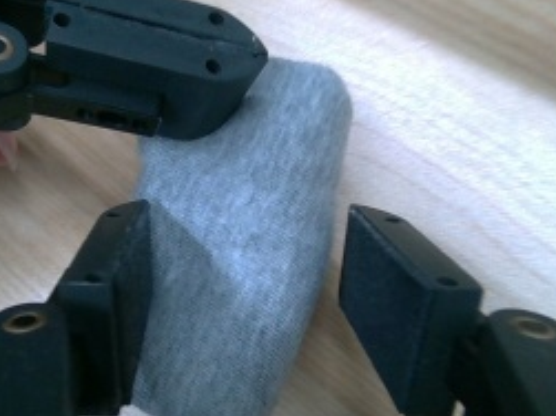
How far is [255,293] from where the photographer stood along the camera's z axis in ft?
0.263

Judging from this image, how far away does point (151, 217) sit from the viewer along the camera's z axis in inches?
3.47

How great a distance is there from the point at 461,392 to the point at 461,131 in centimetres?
7.4

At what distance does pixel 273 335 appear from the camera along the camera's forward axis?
0.080 metres

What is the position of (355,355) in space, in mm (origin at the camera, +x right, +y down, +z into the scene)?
(18, 35, 116)

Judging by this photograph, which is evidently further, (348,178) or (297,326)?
(348,178)

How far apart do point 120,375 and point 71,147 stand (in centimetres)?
9.2

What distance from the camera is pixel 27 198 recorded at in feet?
0.447

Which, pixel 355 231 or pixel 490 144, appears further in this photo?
pixel 490 144

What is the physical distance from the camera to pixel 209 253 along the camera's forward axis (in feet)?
0.272

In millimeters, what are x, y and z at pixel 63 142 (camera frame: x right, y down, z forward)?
(-65, -20, 140)

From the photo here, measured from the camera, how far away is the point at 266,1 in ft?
0.470

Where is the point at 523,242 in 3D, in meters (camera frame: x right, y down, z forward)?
(0.055, 0.008, 0.119)

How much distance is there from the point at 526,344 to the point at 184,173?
0.058 meters

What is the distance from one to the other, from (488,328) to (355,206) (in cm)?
3.3

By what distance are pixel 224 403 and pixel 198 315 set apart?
0.60 inches

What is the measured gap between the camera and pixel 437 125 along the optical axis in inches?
5.04

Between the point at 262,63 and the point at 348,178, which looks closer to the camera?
the point at 262,63

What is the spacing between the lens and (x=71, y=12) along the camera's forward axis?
7.8 cm

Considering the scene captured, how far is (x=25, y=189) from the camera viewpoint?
0.450ft
